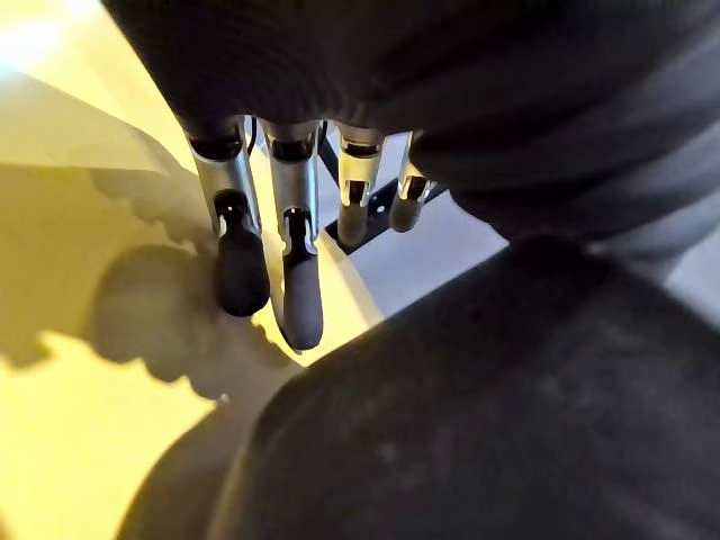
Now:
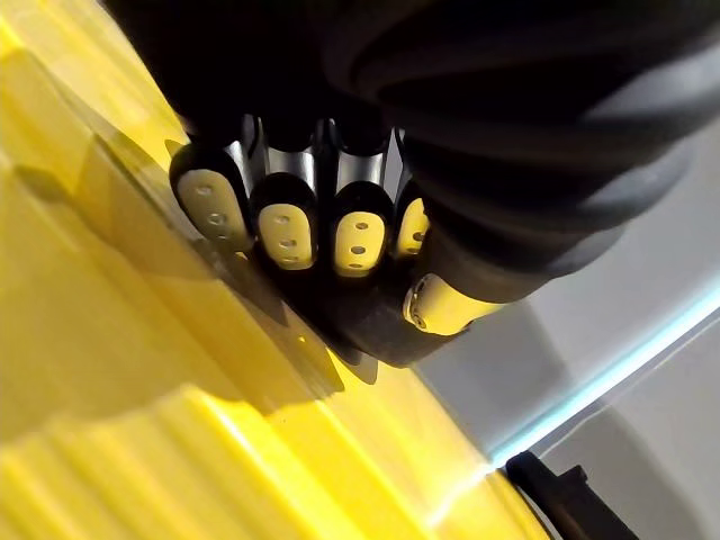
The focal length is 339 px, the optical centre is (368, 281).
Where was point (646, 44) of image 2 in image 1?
on the gripper
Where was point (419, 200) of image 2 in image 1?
moved
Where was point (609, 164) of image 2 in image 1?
on the gripper
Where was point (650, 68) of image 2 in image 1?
on the gripper
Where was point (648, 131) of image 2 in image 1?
on the gripper
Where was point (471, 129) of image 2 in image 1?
on the gripper
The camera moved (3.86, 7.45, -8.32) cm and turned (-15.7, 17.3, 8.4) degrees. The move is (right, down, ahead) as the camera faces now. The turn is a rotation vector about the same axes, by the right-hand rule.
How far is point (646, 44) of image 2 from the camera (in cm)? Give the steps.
Same point in image 1: it moves with the camera, so can't triangulate
Estimated depth: about 4.2 cm
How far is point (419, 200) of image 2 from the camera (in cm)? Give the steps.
Same point in image 1: it moved, so can't triangulate
Estimated depth: about 9.2 cm
